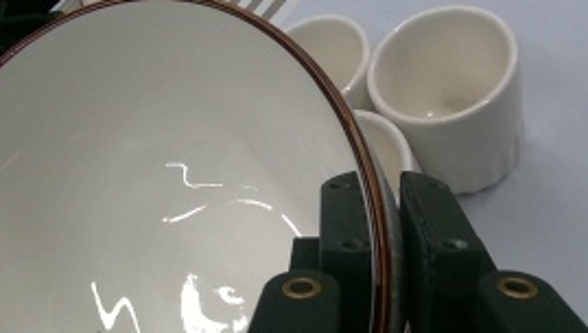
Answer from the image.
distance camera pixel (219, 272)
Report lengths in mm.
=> 179 millimeters
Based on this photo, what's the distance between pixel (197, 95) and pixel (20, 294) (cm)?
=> 9.7 centimeters
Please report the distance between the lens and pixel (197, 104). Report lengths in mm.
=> 167 millimeters
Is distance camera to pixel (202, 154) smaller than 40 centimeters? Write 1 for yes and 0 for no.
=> 1
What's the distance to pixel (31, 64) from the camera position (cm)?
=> 16.5 centimeters
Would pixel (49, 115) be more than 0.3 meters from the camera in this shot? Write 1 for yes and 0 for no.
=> 0
